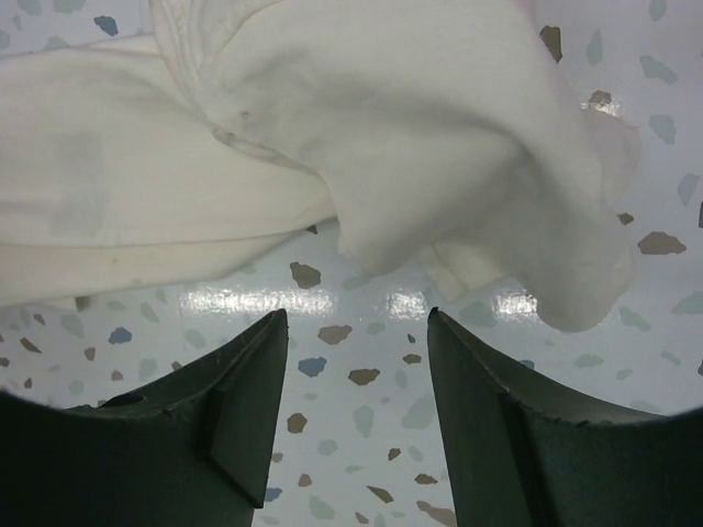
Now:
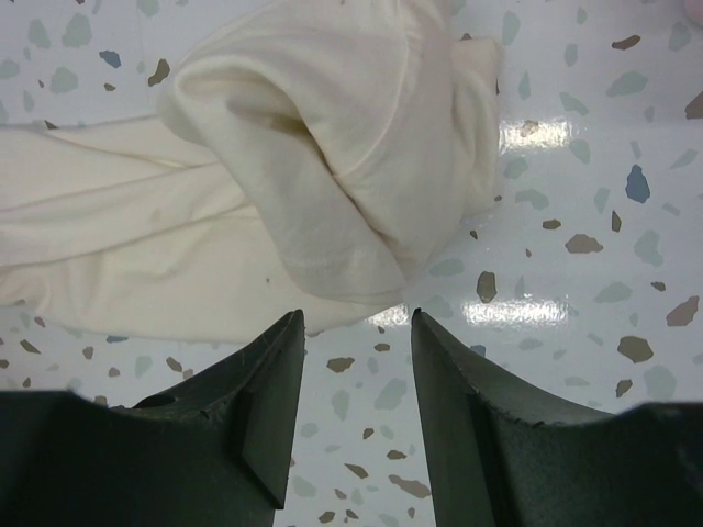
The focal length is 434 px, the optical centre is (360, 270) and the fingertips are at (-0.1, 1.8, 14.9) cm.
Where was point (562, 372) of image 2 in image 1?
[628, 395]
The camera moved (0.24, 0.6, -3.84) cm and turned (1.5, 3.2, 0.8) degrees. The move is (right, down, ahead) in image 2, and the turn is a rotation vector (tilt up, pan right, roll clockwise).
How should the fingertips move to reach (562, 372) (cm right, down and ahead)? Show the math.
Same point in image 1: (628, 395)
Lens distortion: small
Without the rotation = (628, 395) rotated by (-1.5, -3.2, -0.8) degrees = (599, 400)
Disparity in x = 599 - 562 = 37 px
Pixels from centre = 599 - 360 = 239 px
Depth = (focal length * move right - pixels from centre * move ahead) / disparity = (434 * 0.24 - 239 * (-3.84)) / 37 = (104.16 - (-917.76)) / 37 = 1021.92 / 37 = 27.6 cm
Right of the camera ~ 13.0 cm
Down from the camera ~ 6.6 cm
Offset = (right, down, depth) - fingertips = (13.0, 6.6, 27.6) - (-0.1, 1.8, 14.9) = (13.1, 4.8, 12.7) cm
Is that point where the fingertips would close? no
